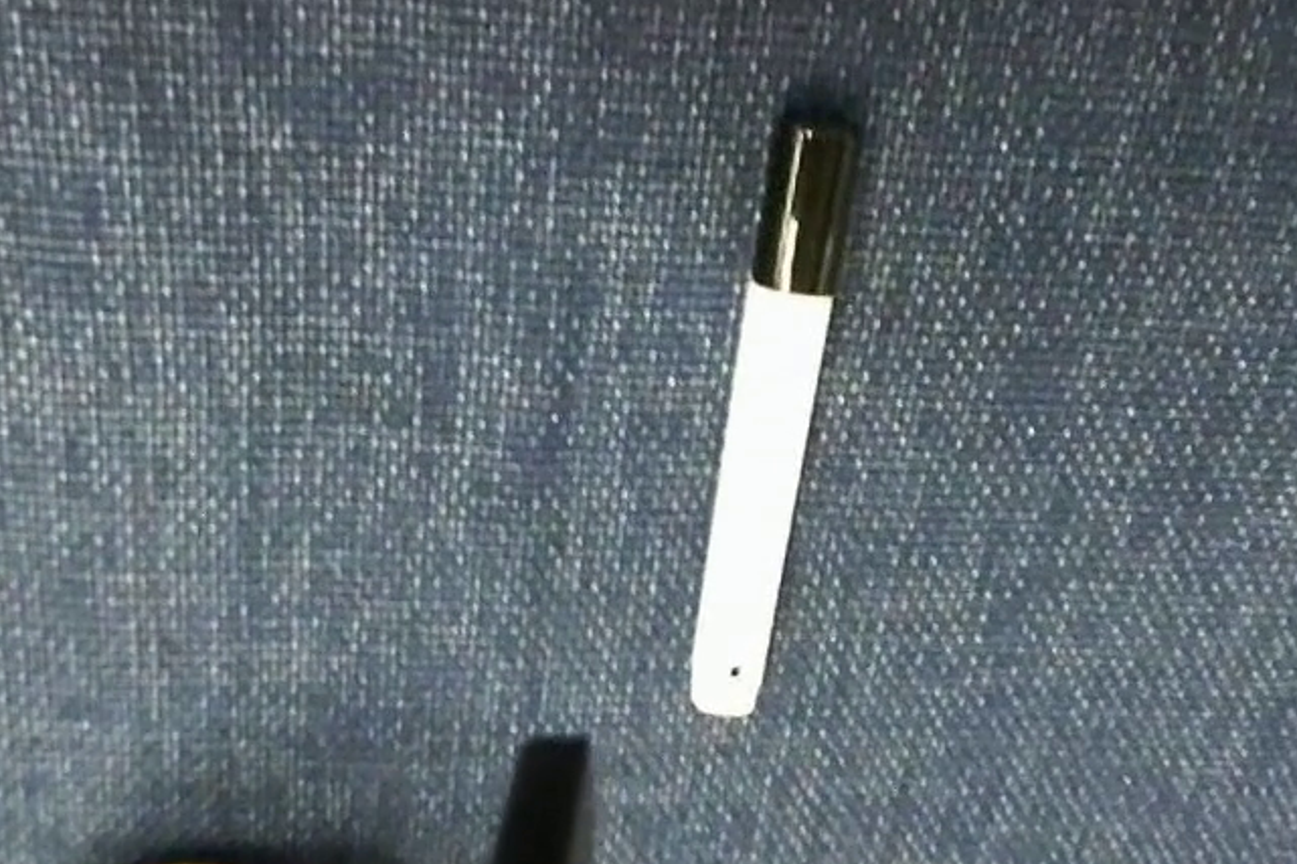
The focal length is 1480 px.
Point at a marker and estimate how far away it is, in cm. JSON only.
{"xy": [818, 140], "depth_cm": 30.0}
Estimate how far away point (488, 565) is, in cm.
34.6
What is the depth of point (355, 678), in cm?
35.6
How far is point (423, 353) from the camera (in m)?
0.321
